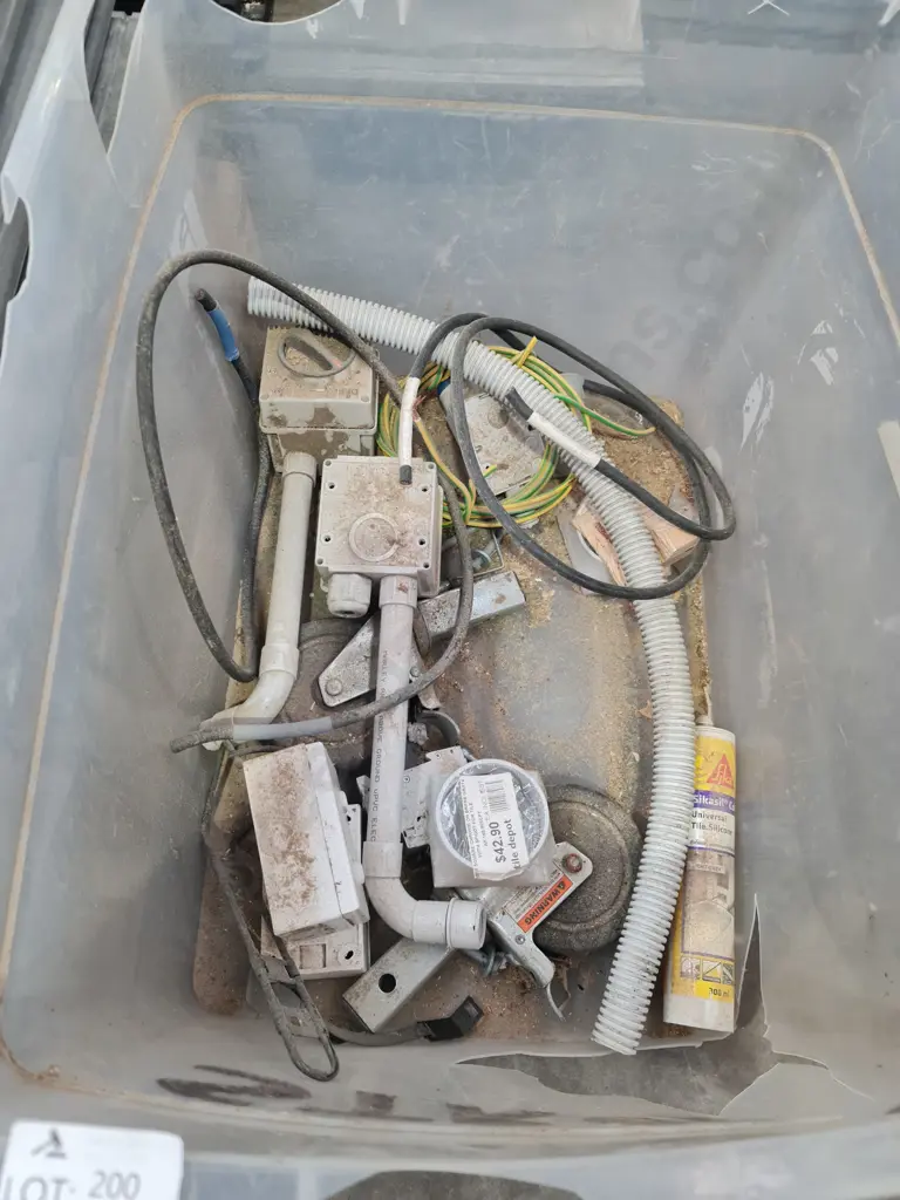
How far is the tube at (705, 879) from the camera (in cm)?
67.8
